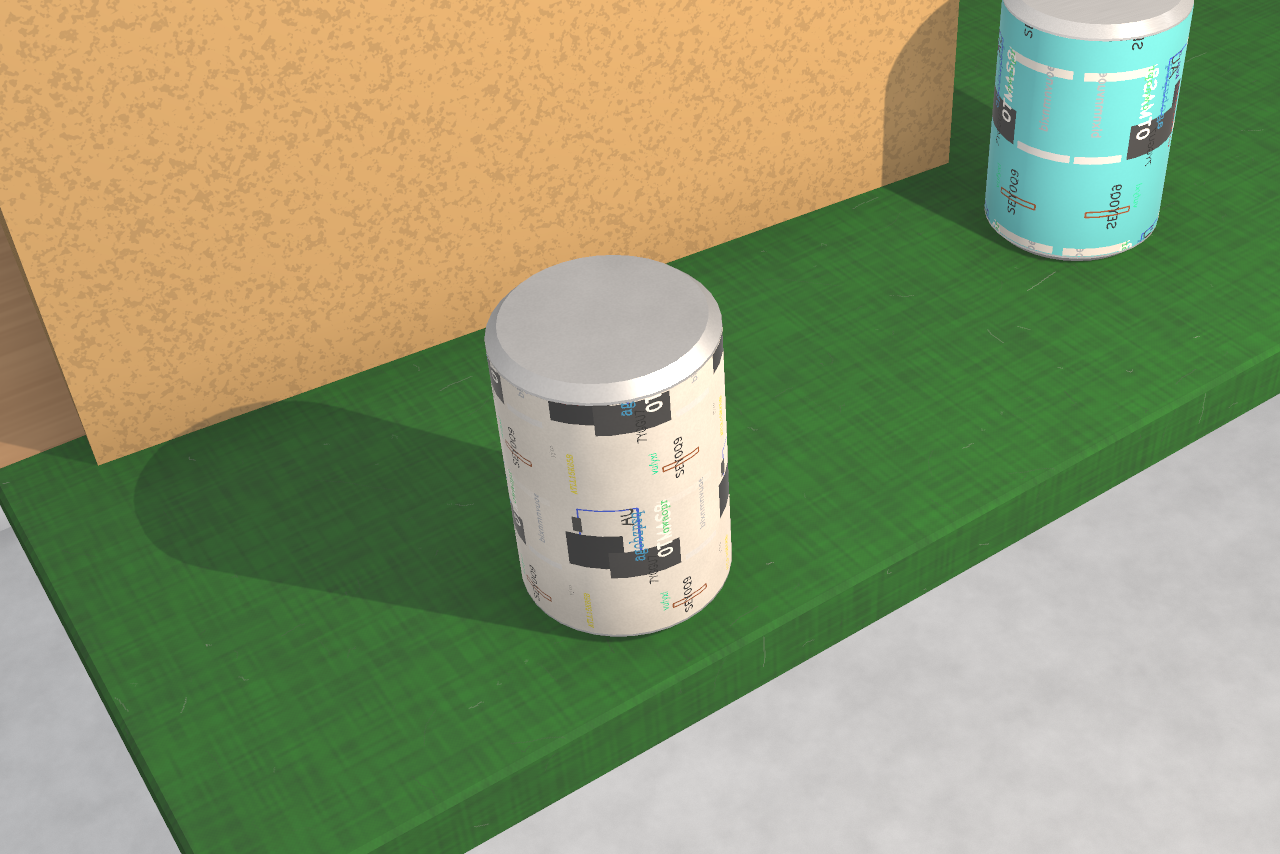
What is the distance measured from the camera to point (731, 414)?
0.638 m

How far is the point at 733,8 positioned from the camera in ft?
2.159

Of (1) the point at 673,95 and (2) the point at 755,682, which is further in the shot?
(1) the point at 673,95

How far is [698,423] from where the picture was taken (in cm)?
50.5

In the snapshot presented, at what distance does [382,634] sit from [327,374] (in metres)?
0.144

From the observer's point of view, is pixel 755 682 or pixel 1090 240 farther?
pixel 1090 240

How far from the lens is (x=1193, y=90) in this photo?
0.799 meters

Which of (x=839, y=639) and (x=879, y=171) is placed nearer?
(x=839, y=639)

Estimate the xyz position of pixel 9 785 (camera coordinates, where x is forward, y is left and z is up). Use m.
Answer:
(1.510, 0.579, -0.329)

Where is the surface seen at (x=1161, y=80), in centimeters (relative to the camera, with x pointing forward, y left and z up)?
(64.6, -20.5, 13.6)

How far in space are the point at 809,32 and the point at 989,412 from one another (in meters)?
0.179

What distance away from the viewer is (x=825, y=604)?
565 mm

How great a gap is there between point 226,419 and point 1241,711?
111.7 centimetres

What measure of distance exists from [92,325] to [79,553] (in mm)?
84

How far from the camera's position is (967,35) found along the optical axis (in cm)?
85.5

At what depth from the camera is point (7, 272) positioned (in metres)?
0.745

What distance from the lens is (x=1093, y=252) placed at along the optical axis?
0.692m

